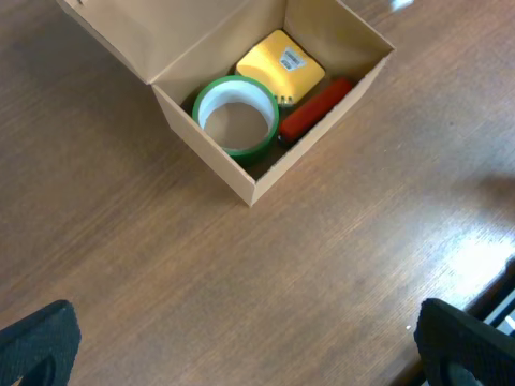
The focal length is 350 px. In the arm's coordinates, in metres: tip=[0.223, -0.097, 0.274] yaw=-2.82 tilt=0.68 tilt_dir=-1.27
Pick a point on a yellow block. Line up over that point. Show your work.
Yellow block: at (276, 63)
Spot straight below the gripper: (247, 284)
Offset right in the image ≈ 0.032 m
Offset up in the image ≈ 0.251 m
Image right, in the arm's axes = (cos(yaw), sin(yaw)) = (cos(-2.82), sin(-2.82)) = (-0.949, -0.316)
Image up, in the arm's axes = (-sin(yaw), cos(yaw)) = (0.316, -0.949)
Move = offset right * image right + offset up * image up = 0.032 * (-0.949, -0.316) + 0.251 * (0.316, -0.949) = (0.049, -0.248) m
New position = tip + move = (0.223, -0.097) + (0.049, -0.248) = (0.272, -0.345) m
Distance to move = sqrt(0.049^2 + (-0.248)^2) = 0.253 m
Lined up to begin with (within 0.02 m)? 0.253 >= 0.02, so no
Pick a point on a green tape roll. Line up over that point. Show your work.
Green tape roll: at (235, 89)
Spot straight below the gripper: (247, 284)
Offset right in the image ≈ -0.014 m
Offset up in the image ≈ 0.210 m
Image right, in the arm's axes = (cos(yaw), sin(yaw)) = (cos(-2.82), sin(-2.82)) = (-0.949, -0.316)
Image up, in the arm's axes = (-sin(yaw), cos(yaw)) = (0.316, -0.949)
Move = offset right * image right + offset up * image up = -0.014 * (-0.949, -0.316) + 0.210 * (0.316, -0.949) = (0.080, -0.195) m
New position = tip + move = (0.223, -0.097) + (0.080, -0.195) = (0.303, -0.292) m
Distance to move = sqrt(0.080^2 + (-0.195)^2) = 0.211 m
Lined up to begin with (within 0.02 m)? 0.211 >= 0.02, so no
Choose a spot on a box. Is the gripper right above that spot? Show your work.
Box: at (180, 41)
Spot straight below the gripper: (247, 284)
Offset right in the image ≈ -0.065 m
Offset up in the image ≈ 0.224 m
Image right, in the arm's axes = (cos(yaw), sin(yaw)) = (cos(-2.82), sin(-2.82)) = (-0.949, -0.316)
Image up, in the arm's axes = (-sin(yaw), cos(yaw)) = (0.316, -0.949)
Move = offset right * image right + offset up * image up = -0.065 * (-0.949, -0.316) + 0.224 * (0.316, -0.949) = (0.132, -0.192) m
New position = tip + move = (0.223, -0.097) + (0.132, -0.192) = (0.355, -0.289) m
Distance to move = sqrt(0.132^2 + (-0.192)^2) = 0.233 m
Lined up (within 0.02 m)? 0.233 >= 0.02, so no
